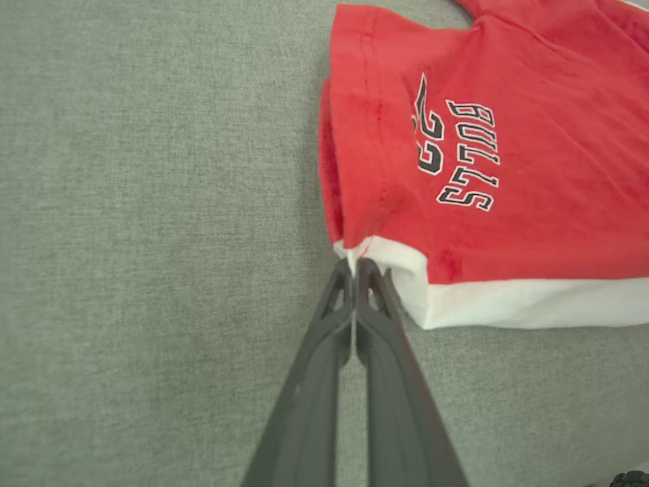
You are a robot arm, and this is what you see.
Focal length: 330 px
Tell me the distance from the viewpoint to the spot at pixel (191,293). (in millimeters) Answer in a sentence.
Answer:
The spot at pixel (191,293) has a depth from the camera of 112 mm.
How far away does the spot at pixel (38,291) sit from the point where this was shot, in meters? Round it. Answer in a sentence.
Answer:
The spot at pixel (38,291) appears at a camera distance of 0.11 m.
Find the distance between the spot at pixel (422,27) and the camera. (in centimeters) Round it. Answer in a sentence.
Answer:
The spot at pixel (422,27) lies at roughly 16 cm from the camera.
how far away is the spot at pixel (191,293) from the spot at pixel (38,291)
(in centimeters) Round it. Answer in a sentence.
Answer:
The 3D distance between the spot at pixel (38,291) and the spot at pixel (191,293) comes to 5 cm.
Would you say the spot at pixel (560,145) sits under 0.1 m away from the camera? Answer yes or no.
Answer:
No.
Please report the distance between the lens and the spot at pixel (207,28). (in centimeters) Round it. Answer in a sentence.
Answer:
Looking through the camera, the spot at pixel (207,28) is about 15 cm away.
